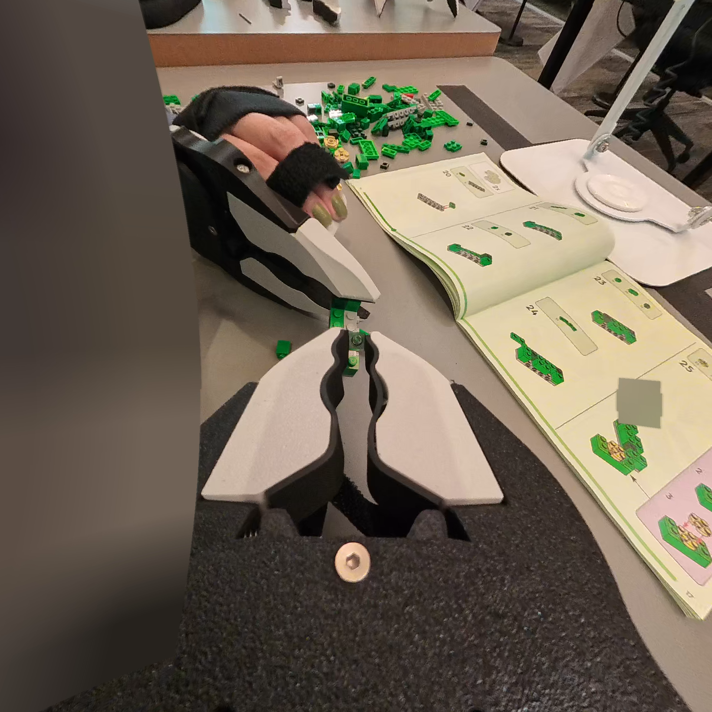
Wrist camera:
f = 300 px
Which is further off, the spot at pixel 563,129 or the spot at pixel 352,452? the spot at pixel 563,129
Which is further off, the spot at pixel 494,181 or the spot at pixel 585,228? the spot at pixel 494,181
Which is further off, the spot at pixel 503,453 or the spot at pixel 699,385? the spot at pixel 699,385
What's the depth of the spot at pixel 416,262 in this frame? 258 millimeters
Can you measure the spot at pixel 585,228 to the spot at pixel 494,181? 117 millimeters
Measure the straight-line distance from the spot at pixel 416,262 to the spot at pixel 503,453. 213 millimeters
